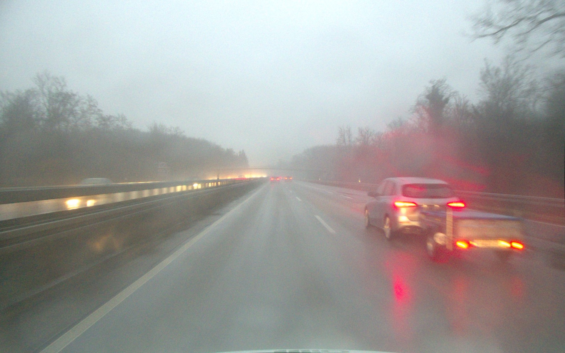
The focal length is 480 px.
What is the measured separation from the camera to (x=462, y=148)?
33.0ft

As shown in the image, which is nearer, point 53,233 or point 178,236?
point 53,233

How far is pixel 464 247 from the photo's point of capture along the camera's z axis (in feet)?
24.7

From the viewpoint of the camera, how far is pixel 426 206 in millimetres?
10140

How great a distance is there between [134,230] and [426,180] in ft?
23.0

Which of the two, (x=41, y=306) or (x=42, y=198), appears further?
(x=42, y=198)

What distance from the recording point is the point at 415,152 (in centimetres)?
1015

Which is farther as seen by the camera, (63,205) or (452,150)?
(452,150)

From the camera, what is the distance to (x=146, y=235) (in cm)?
1046

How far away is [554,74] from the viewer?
27603 mm

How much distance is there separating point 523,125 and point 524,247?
1742mm

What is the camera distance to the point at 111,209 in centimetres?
1172

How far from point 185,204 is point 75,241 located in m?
8.16

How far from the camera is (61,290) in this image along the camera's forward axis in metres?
6.28

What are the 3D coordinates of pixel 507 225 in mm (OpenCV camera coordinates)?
(3283, 733, 7092)

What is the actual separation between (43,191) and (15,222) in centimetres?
76

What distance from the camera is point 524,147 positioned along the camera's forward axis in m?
7.10

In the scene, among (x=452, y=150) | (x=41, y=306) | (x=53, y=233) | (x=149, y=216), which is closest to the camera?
(x=41, y=306)

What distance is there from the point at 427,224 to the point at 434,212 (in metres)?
0.29

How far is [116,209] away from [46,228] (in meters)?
4.37

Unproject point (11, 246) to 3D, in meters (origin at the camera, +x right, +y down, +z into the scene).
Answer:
(-3.73, 0.94, 6.41)

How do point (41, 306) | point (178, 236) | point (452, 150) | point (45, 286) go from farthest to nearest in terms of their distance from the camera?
point (178, 236)
point (452, 150)
point (45, 286)
point (41, 306)

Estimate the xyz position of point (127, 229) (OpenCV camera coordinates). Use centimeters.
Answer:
(-393, 130, 1173)
